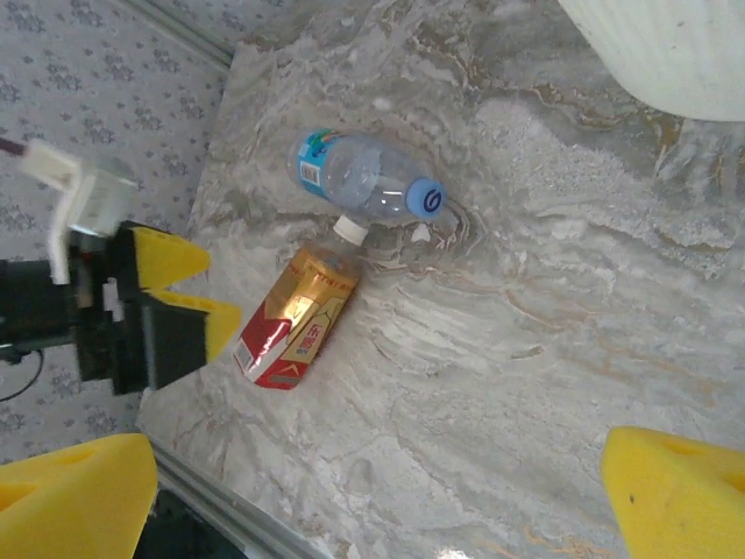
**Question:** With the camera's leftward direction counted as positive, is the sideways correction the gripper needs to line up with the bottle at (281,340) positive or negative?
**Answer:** Positive

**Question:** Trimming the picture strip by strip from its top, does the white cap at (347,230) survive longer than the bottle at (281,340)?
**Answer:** No

